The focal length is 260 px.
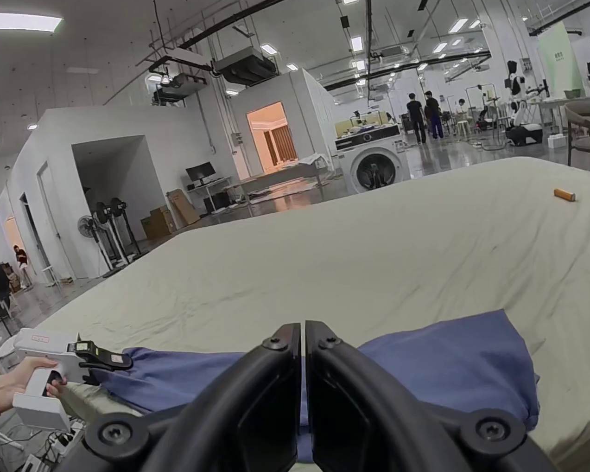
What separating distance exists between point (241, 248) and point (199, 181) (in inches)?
233.09

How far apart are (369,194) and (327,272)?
65.9cm

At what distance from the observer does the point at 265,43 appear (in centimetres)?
741.5

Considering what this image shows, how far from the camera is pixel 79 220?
138.16 inches

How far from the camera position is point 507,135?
11.546ft

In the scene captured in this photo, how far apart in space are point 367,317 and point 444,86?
924.9cm

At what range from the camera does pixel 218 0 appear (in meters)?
4.623

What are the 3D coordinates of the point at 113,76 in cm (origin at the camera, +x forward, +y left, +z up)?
(616.7, 601.0, 497.9)

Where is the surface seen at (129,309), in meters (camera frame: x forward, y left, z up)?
(0.693, 0.507, -0.233)

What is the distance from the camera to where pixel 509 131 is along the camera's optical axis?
343.3cm

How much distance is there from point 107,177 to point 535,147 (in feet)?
30.839

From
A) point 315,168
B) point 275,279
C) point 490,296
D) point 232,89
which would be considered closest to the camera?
point 490,296

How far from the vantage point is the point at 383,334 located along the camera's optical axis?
35.6cm

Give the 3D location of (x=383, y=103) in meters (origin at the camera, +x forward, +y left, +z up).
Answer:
(7.510, -2.862, 4.287)

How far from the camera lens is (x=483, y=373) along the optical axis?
0.215 m

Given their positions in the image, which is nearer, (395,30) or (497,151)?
(497,151)

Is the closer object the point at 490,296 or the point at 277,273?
the point at 490,296

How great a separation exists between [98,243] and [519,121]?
7.731 meters

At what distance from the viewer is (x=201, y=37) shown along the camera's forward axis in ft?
13.249

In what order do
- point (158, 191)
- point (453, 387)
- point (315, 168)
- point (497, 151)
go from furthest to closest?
1. point (158, 191)
2. point (497, 151)
3. point (315, 168)
4. point (453, 387)

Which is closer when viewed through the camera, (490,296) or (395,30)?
(490,296)

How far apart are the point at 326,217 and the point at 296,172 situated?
53.89 inches

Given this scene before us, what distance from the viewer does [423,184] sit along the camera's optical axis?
100.1 cm
